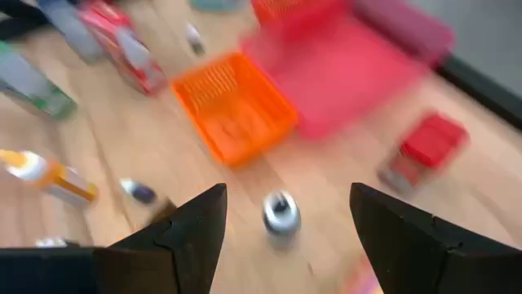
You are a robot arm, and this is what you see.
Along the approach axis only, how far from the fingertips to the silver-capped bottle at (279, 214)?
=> approx. 0.103 m
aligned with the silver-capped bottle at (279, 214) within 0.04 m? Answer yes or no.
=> no
